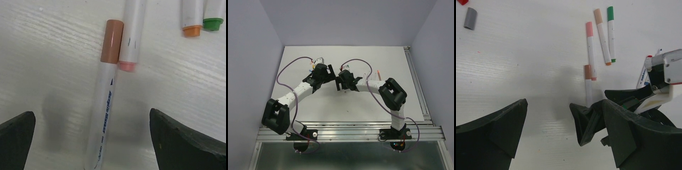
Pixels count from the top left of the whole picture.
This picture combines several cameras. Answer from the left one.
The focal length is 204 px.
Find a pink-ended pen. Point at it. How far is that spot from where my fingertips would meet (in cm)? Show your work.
Where the fingertips would meet: at (91, 115), depth: about 14.9 cm
Pink-ended pen: at (136, 15), depth: about 14.0 cm
Ahead = object depth - fingertip depth = 14.0 - 14.9 = -0.9 cm
Right of the fingertips: about 3.1 cm
Down from the fingertips: about -7.0 cm
Total distance = sqrt(ahead^2 + right^2 + down^2) = sqrt((-0.9)^2 + 3.1^2 + (-7.0)^2) = 7.7 cm
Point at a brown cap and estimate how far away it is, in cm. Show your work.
Location: (112, 41)
Edge pixels: (108, 63), (116, 19)
Size in pixels = sqrt((116 - 108)^2 + (63 - 19)^2) = 45 px
Actual size: about 3.1 cm
Distance from the camera = focal length * actual size / size in pixels = 204 * 3.1 / 45 = 14.1 cm
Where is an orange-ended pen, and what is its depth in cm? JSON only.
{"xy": [193, 0], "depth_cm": 13.6}
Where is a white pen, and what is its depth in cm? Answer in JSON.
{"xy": [102, 113], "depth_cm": 15.6}
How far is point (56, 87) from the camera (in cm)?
15.9
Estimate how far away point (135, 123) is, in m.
0.158
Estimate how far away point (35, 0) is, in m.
0.150
